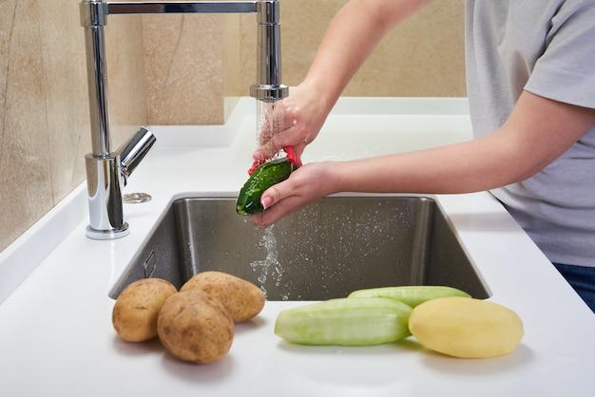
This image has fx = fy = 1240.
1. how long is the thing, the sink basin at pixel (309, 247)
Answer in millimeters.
451 millimeters
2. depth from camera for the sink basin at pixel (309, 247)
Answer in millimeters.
1749 millimeters
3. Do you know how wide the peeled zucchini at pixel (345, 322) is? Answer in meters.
0.046 meters
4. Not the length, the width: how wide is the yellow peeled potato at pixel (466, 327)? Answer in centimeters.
5.7 centimeters
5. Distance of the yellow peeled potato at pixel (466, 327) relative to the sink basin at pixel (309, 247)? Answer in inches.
22.9 inches
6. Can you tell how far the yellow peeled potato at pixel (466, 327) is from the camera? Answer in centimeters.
118.8 centimeters
